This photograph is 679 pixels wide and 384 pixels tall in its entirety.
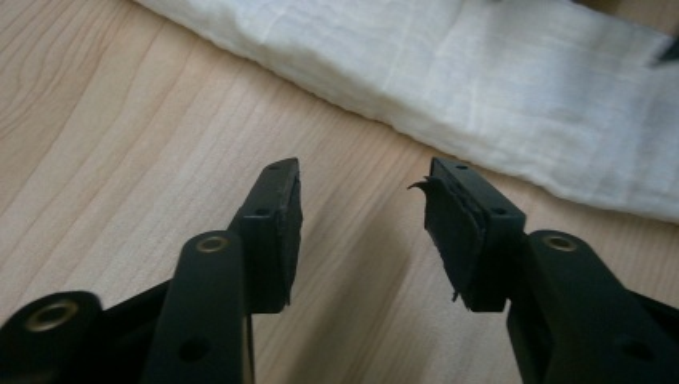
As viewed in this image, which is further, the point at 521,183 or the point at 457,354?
the point at 521,183

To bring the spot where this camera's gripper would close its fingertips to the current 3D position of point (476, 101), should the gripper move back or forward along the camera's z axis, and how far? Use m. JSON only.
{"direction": "forward", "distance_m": 0.019}

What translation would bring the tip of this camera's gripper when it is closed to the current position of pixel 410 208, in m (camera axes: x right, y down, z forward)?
(0.015, 0.004, 0.012)

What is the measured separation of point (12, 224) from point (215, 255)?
9.5 cm

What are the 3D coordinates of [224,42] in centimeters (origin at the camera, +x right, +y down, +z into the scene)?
(-4.6, -6.1, 14.0)

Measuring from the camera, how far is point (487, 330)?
111 millimetres

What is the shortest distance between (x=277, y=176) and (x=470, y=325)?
0.254ft

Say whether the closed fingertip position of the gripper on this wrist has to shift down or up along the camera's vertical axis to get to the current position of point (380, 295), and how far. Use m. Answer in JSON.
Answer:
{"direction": "down", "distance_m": 0.032}

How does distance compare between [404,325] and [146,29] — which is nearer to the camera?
[404,325]

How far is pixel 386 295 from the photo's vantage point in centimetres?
11.3

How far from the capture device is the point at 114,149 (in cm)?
12.5

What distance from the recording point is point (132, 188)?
12.1cm

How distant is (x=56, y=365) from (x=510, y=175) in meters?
0.134

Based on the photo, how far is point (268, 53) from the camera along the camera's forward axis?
0.133 meters

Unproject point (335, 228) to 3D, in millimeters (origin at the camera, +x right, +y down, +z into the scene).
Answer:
(-1, 12, 120)

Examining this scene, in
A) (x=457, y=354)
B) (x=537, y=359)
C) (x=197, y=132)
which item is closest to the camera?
(x=537, y=359)

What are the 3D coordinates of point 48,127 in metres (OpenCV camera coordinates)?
(-0.107, -0.024, 0.126)

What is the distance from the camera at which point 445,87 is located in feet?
0.429

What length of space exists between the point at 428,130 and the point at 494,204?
5.9 cm

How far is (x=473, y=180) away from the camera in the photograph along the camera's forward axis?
0.089 m

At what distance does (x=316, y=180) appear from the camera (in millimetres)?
125

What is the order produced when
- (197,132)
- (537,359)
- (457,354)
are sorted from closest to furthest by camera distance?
(537,359)
(457,354)
(197,132)

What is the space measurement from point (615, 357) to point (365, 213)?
0.082 m

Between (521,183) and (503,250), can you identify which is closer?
(503,250)

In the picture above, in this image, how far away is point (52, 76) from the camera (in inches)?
5.26

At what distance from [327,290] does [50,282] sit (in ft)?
0.288

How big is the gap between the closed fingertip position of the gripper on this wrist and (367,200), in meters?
0.012
